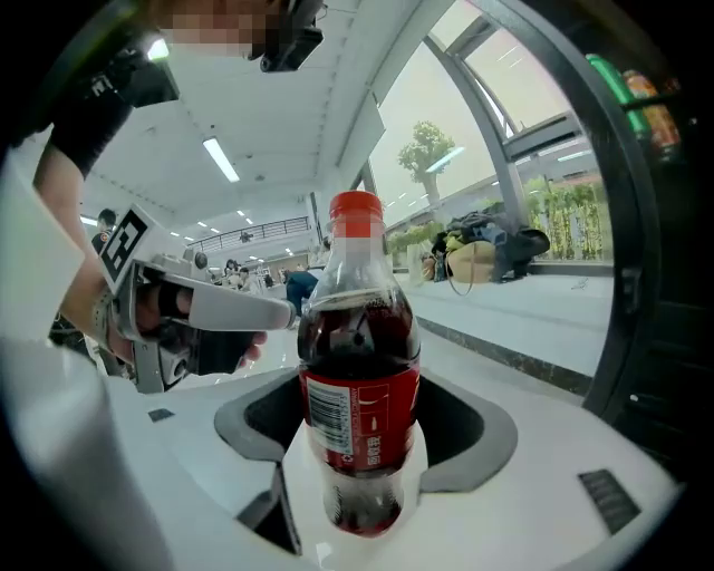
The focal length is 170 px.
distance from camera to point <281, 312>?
12.6 cm or so.

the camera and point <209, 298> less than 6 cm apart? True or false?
False

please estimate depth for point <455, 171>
Depth: 94.0 cm.

